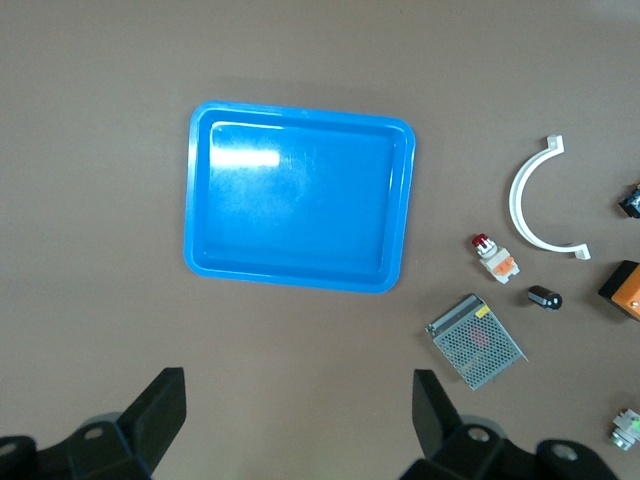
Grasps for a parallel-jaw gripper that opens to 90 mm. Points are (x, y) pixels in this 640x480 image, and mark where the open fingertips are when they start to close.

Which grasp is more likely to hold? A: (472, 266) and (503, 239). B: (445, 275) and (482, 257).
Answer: A

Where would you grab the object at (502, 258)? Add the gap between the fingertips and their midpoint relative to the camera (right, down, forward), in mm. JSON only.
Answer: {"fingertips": [[476, 268], [506, 244]], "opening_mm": 60, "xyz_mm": [266, 20, 612]}

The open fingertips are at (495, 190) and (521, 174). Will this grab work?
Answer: No

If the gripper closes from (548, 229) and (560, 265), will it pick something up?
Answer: Yes

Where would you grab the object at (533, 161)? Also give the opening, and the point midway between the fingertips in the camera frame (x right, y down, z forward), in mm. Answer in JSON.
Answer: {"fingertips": [[499, 219], [526, 204]], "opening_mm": 47, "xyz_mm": [297, -50, 603]}

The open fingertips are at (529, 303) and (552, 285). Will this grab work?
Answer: Yes

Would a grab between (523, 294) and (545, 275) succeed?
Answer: No

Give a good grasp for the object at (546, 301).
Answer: [[534, 309], [549, 282]]

